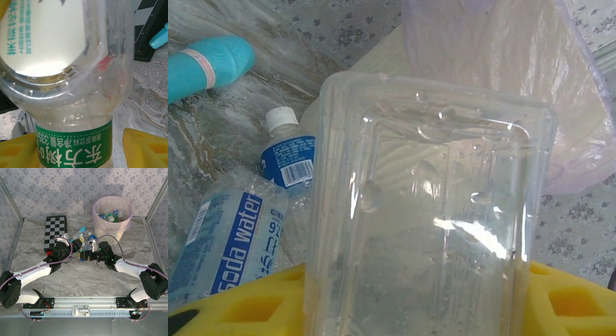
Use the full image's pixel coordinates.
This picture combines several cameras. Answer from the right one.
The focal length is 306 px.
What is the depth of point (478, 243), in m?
0.071
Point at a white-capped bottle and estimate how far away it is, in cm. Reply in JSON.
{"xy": [291, 159], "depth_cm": 28.7}
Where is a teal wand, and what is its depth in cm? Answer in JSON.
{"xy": [197, 69], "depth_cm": 26.2}
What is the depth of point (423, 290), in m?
0.065
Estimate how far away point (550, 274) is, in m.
0.075
